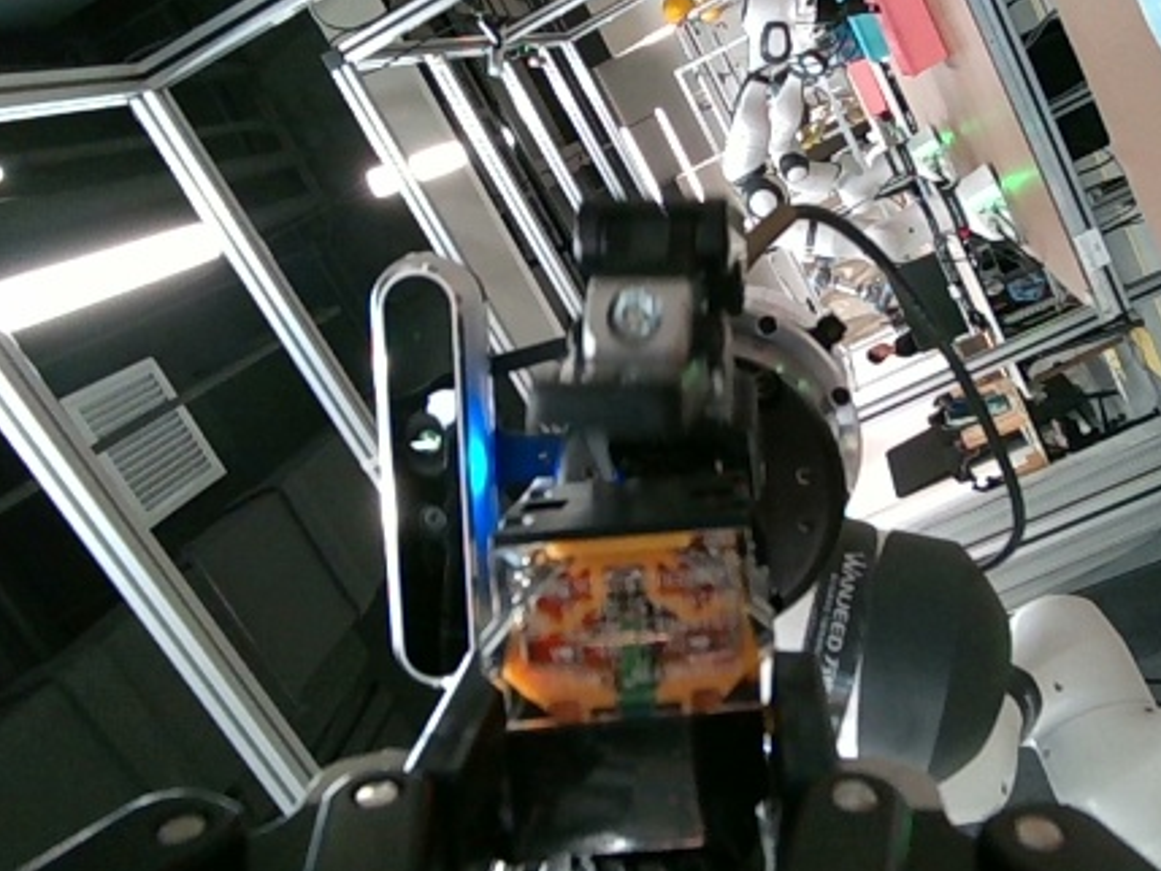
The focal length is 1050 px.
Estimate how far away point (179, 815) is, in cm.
10.9
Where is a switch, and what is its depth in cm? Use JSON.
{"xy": [631, 626], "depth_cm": 13.5}
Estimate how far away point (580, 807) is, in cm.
13.4
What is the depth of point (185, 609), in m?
1.091
